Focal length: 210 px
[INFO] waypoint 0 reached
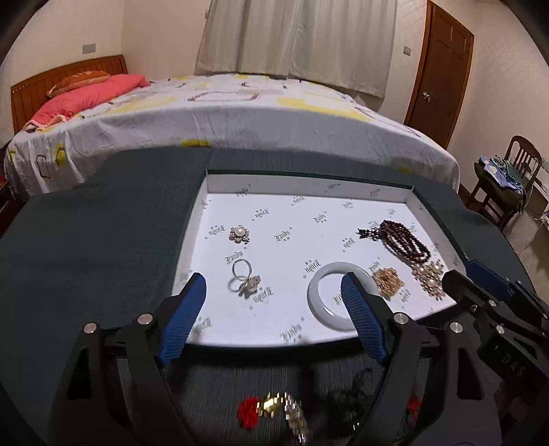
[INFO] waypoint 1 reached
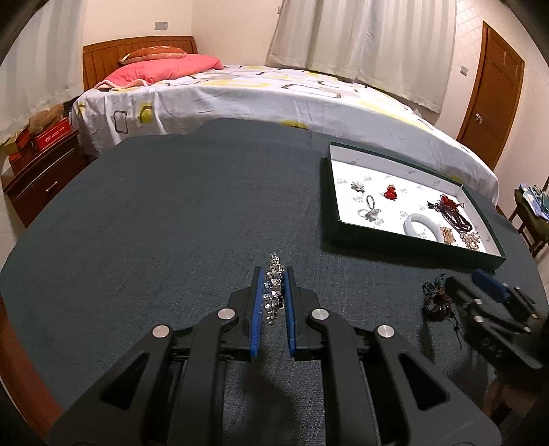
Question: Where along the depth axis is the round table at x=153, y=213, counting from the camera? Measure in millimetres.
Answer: 227

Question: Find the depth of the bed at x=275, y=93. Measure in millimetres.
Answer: 539

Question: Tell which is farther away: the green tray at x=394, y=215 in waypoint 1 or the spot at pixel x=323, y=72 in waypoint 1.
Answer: spot at pixel x=323, y=72 in waypoint 1

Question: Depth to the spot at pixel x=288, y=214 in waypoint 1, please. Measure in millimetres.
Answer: 247

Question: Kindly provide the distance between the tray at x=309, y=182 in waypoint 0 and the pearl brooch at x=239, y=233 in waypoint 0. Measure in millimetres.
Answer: 124

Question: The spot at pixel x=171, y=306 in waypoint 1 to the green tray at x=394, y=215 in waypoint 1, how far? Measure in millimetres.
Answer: 295

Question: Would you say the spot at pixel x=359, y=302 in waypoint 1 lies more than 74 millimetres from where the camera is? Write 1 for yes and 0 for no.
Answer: 1

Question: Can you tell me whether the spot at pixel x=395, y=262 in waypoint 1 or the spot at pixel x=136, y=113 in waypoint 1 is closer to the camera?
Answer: spot at pixel x=395, y=262 in waypoint 1

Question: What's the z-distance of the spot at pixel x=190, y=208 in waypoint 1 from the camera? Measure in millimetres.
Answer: 239

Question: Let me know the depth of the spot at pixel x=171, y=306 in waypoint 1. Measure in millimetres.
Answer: 152

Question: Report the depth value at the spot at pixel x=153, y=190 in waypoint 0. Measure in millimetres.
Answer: 270

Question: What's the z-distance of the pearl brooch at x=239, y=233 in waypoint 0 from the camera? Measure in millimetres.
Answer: 221

